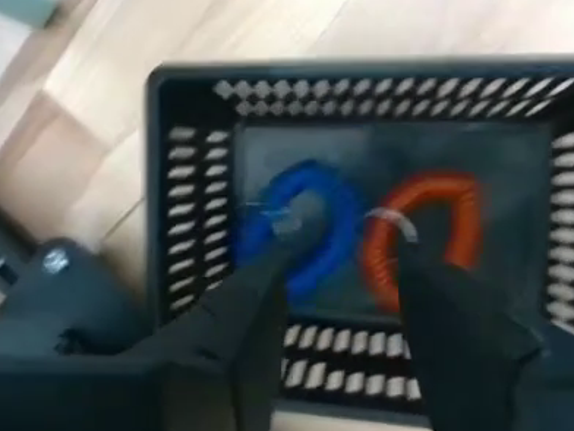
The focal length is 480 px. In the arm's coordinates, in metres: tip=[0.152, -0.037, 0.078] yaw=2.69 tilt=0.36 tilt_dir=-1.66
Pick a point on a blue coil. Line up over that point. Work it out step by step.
Blue coil: pixel (308, 176)
Where the gripper would land: (351, 225)
Error right in the image ≈ -0.019 m
Error up in the image ≈ 0.020 m
Image right, in the arm's axes = (cos(yaw), sin(yaw)) = (cos(2.69), sin(2.69)) = (-0.900, 0.436)
Image up, in the arm's axes = (-sin(yaw), cos(yaw)) = (-0.436, -0.900)
Move = error right · image right + error up · image up = -0.019 · (-0.900, 0.436) + 0.020 · (-0.436, -0.900) = (0.008, -0.026) m
Goal = tip + move = (0.152, -0.037) + (0.008, -0.026) = (0.160, -0.063) m
Length of the move = √(0.008² + (-0.026)²) = 0.027 m
Lined up to begin with (within 0.02 m)? 0.027 ≥ 0.02, so no
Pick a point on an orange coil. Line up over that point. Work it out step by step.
Orange coil: pixel (450, 186)
Where the gripper would land: (351, 225)
Error right in the image ≈ 0.039 m
Error up in the image ≈ 0.017 m
Image right, in the arm's axes = (cos(yaw), sin(yaw)) = (cos(2.69), sin(2.69)) = (-0.900, 0.436)
Image up, in the arm's axes = (-sin(yaw), cos(yaw)) = (-0.436, -0.900)
Move = error right · image right + error up · image up = 0.039 · (-0.900, 0.436) + 0.017 · (-0.436, -0.900) = (-0.043, 0.002) m
Goal = tip + move = (0.152, -0.037) + (-0.043, 0.002) = (0.109, -0.035) m
Length of the move = √((-0.043)² + 0.002²) = 0.043 m
Lined up to begin with (within 0.02 m)? 0.043 ≥ 0.02, so no
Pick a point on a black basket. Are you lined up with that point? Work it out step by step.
Black basket: pixel (542, 125)
Where the gripper would land: (351, 225)
Error right in the image ≈ 0.077 m
Error up in the image ≈ 0.041 m
Image right, in the arm's axes = (cos(yaw), sin(yaw)) = (cos(2.69), sin(2.69)) = (-0.900, 0.436)
Image up, in the arm's axes = (-sin(yaw), cos(yaw)) = (-0.436, -0.900)
Move = error right · image right + error up · image up = 0.077 · (-0.900, 0.436) + 0.041 · (-0.436, -0.900) = (-0.087, -0.003) m
Goal = tip + move = (0.152, -0.037) + (-0.087, -0.003) = (0.065, -0.040) m
Length of the move = √((-0.087)² + (-0.003)²) = 0.087 m
Lined up (within 0.02 m)? 0.087 ≥ 0.02, so no
